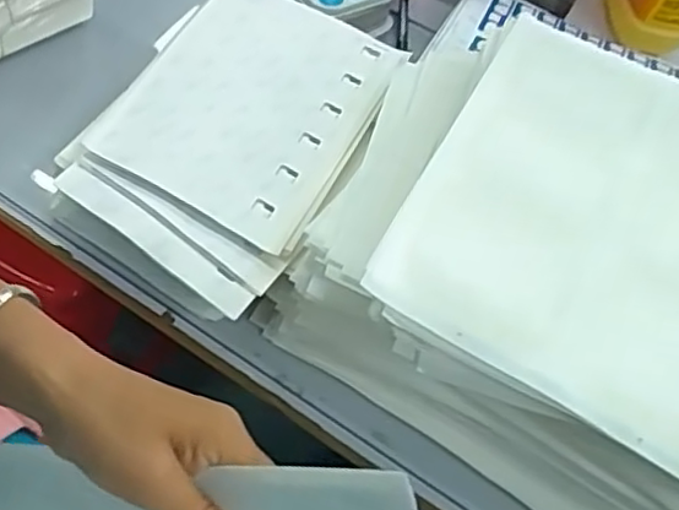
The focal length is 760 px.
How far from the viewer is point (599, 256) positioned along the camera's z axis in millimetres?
503

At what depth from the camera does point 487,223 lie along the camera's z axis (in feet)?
1.614

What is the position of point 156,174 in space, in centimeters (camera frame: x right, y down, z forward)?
(-13.5, -5.9, 53.8)

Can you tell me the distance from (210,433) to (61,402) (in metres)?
0.065

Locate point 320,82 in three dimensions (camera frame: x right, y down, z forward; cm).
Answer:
(-1.8, -14.0, 61.4)

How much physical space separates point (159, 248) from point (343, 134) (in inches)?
6.65

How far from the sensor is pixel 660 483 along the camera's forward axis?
479 millimetres

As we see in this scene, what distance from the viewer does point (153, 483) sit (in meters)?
0.308

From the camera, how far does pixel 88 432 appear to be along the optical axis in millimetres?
310

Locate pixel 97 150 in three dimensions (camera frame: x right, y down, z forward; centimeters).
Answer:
(-18.0, -7.8, 53.7)

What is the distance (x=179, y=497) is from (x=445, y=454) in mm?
309

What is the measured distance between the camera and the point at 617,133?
53.4 centimetres

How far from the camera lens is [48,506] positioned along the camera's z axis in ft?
1.111

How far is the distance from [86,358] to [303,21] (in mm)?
405

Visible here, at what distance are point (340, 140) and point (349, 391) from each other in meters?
0.189

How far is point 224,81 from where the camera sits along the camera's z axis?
23.34 inches

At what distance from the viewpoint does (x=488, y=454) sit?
1.902 ft
